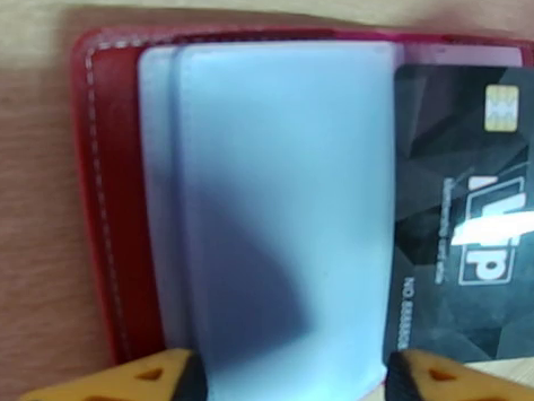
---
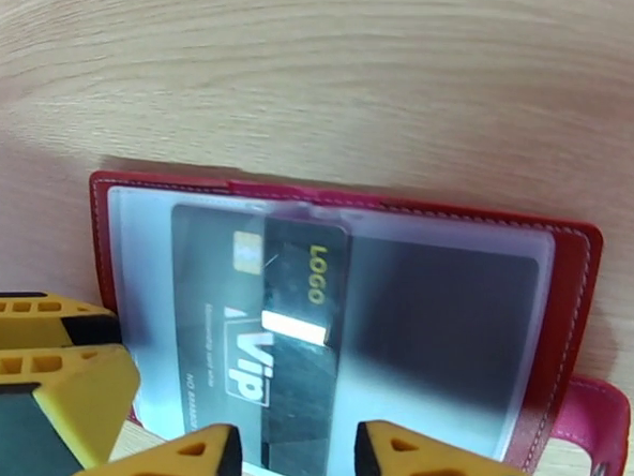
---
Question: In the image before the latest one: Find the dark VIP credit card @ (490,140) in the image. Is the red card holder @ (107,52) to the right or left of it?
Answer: left

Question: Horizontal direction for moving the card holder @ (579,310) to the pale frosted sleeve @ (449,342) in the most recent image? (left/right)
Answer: left

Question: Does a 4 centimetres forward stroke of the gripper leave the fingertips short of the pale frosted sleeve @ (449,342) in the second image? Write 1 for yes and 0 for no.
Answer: 0

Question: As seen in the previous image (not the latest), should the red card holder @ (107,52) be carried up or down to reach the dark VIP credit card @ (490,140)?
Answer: down

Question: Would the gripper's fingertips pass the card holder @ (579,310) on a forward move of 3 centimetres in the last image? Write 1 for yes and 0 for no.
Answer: 1

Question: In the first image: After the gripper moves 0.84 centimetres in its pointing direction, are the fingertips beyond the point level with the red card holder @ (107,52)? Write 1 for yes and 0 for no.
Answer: 0

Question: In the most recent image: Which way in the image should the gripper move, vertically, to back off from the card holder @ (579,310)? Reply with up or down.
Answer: down

